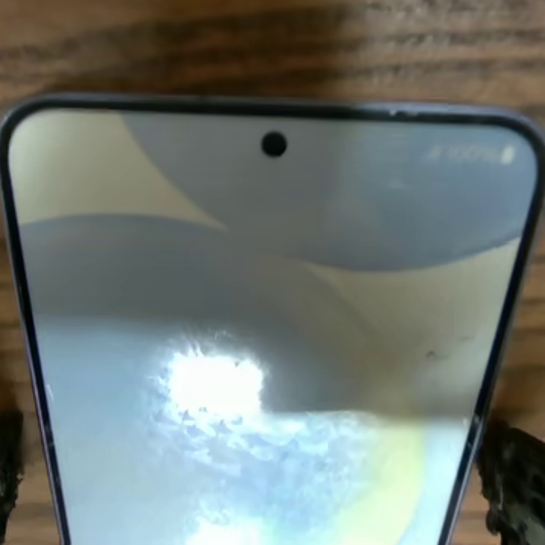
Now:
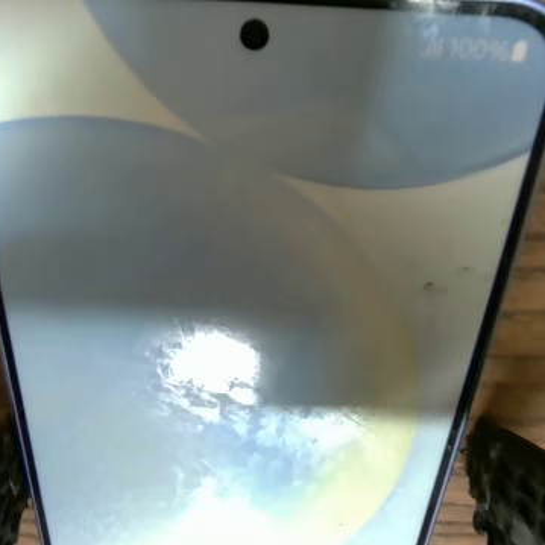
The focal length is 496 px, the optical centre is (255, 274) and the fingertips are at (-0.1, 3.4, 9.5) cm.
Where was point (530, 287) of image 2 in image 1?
[525, 346]
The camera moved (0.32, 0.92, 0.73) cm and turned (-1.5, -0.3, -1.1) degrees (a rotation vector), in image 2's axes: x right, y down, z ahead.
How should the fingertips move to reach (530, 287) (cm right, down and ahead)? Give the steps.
In image 1: (525, 346)
Lens distortion: small
Corrected for the turn = (525, 346) rotated by (1.5, 0.3, 1.1) degrees = (526, 338)
Disparity in y = 338 - 287 = 51 px
Pixels from centre = 338 - 274 = 64 px
Depth = (focal length × move down - pixels from centre × move ahead) / disparity = (496 × 0.92 - 64 × 0.73) / 51 = (456.32 - 46.72) / 51 = 409.6 / 51 = 8.0 cm
Right of the camera = (x - centre x) × depth / focal length = (530 - 255) × 8.0 / 496 = 4.4 cm
Down from the camera = (y - centre y) × depth / focal length = (287 - 274) × 8.0 / 496 = 0.2 cm
From the fingertips = (right, down, depth) - fingertips = (4.4, 0.2, 8.0) - (-0.1, 3.4, 9.5) = (4.5, -3.2, -1.5) cm
If I closed now, would that point be between the fingertips? no
